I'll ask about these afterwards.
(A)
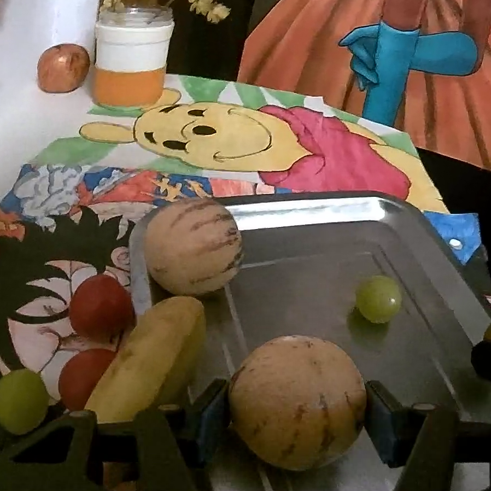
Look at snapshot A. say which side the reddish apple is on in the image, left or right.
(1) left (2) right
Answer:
(1)
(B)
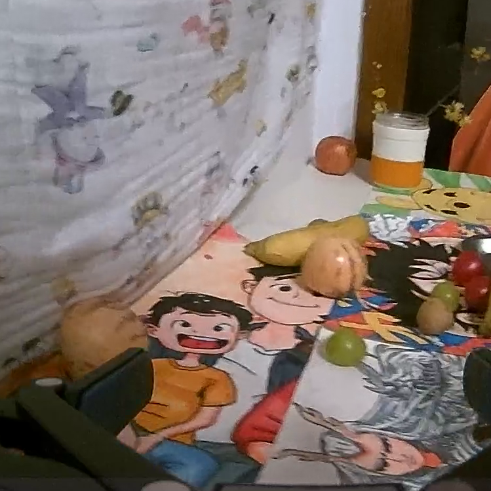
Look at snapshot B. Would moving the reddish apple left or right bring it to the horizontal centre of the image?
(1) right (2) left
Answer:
(2)
